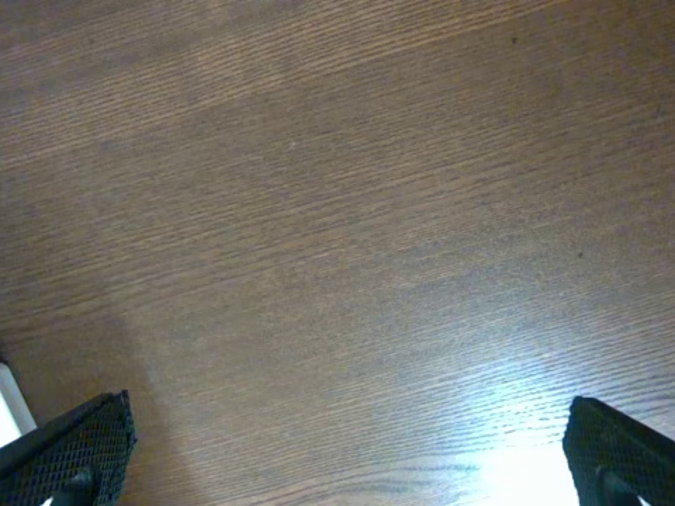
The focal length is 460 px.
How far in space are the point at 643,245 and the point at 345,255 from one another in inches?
7.62

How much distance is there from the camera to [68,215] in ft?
0.927

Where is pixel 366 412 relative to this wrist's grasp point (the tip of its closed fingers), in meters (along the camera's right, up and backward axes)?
(0.018, -0.070, -0.204)

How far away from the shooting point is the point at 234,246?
28.6 cm

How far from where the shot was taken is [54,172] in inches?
11.01

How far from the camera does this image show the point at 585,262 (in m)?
0.291

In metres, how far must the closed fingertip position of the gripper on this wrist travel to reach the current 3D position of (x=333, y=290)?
0.196

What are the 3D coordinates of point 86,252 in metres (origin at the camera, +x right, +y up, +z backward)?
(-0.156, 0.000, -0.285)

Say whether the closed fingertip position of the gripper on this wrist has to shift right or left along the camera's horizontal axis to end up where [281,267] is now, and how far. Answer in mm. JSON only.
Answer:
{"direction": "left", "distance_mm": 36}

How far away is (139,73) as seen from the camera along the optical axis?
275mm

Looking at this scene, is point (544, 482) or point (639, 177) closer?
point (639, 177)

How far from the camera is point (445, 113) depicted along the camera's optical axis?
280 millimetres

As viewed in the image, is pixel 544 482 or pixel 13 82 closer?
pixel 13 82

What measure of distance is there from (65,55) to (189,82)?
75mm

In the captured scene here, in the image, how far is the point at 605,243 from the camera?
290mm

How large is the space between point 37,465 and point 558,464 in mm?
326

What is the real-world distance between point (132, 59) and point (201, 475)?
0.877 ft

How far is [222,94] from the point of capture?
27.7cm

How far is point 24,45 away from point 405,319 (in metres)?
0.285

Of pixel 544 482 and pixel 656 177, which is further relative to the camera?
pixel 544 482

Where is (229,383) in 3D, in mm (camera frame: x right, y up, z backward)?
(-69, -84, -296)

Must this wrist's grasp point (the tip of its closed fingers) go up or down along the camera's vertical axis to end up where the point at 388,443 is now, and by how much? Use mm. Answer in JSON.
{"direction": "down", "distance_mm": 92}

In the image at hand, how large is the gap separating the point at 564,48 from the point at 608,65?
0.098 feet

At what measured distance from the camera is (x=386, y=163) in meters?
0.283

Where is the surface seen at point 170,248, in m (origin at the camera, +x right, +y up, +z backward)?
(-0.104, 0.003, -0.286)
